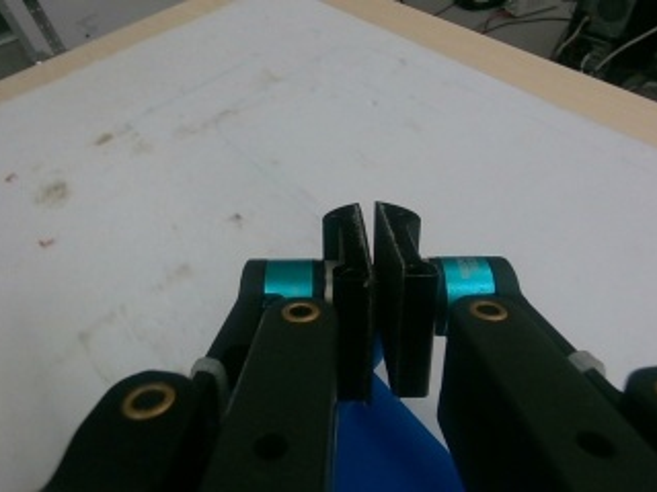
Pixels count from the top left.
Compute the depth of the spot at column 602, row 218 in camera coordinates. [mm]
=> It's roughly 274 mm from the lens.
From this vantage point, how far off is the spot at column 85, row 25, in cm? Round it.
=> Roughly 154 cm.
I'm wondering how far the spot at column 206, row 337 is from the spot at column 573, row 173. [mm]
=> Roughly 258 mm.
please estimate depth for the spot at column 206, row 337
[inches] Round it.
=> The camera is 10 in from the spot at column 206, row 337.
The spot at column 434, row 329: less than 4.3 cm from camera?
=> no
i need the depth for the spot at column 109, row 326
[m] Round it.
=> It's 0.26 m away.
